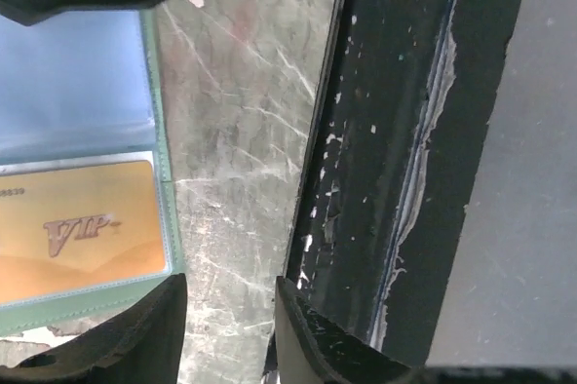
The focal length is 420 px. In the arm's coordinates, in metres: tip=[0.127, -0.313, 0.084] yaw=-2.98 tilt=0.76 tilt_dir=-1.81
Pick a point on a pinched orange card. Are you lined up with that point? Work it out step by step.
Pinched orange card: at (57, 233)
Where the gripper would land if lowered straight down: (185, 241)
Offset right in the picture ≈ -0.060 m
Offset up in the picture ≈ 0.011 m
Picture right, in the arm's axes = (cos(yaw), sin(yaw)) = (cos(-2.98), sin(-2.98)) = (-0.987, -0.161)
Picture up, in the arm's axes = (-sin(yaw), cos(yaw)) = (0.161, -0.987)
Move = offset right · picture right + offset up · picture up = -0.060 · (-0.987, -0.161) + 0.011 · (0.161, -0.987) = (0.061, -0.001) m
Goal = tip + move = (0.127, -0.313) + (0.061, -0.001) = (0.188, -0.314) m
Distance to move = √(0.061² + (-0.001)²) = 0.061 m
Lined up (within 0.02 m)? 0.061 ≥ 0.02, so no
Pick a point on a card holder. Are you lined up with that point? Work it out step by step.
Card holder: at (28, 102)
Where the gripper would land if lowered straight down: (185, 241)
Offset right in the picture ≈ -0.067 m
Offset up in the picture ≈ 0.066 m
Picture right, in the arm's axes = (cos(yaw), sin(yaw)) = (cos(-2.98), sin(-2.98)) = (-0.987, -0.161)
Picture up, in the arm's axes = (-sin(yaw), cos(yaw)) = (0.161, -0.987)
Move = offset right · picture right + offset up · picture up = -0.067 · (-0.987, -0.161) + 0.066 · (0.161, -0.987) = (0.077, -0.054) m
Goal = tip + move = (0.127, -0.313) + (0.077, -0.054) = (0.204, -0.367) m
Distance to move = √(0.077² + (-0.054)²) = 0.094 m
Lined up (within 0.02 m)? 0.094 ≥ 0.02, so no
